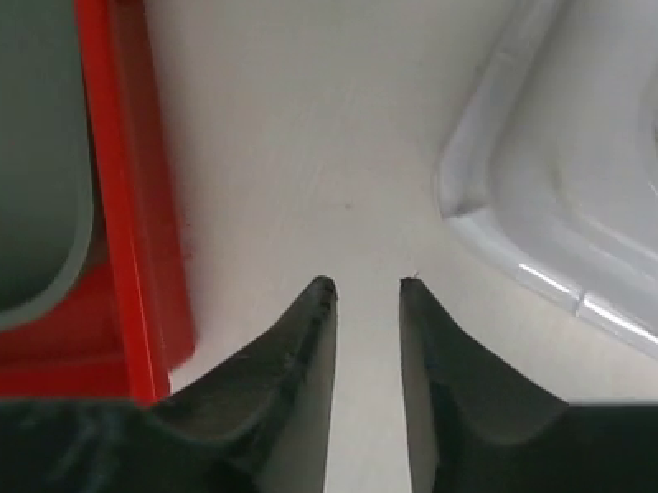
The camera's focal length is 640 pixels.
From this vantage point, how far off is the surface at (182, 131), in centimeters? 36.0
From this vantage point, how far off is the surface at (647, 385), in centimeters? 31.1
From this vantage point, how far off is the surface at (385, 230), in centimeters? 33.8
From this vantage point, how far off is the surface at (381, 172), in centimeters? 33.5
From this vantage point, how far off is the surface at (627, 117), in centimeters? 30.1
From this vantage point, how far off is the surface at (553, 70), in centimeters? 30.8
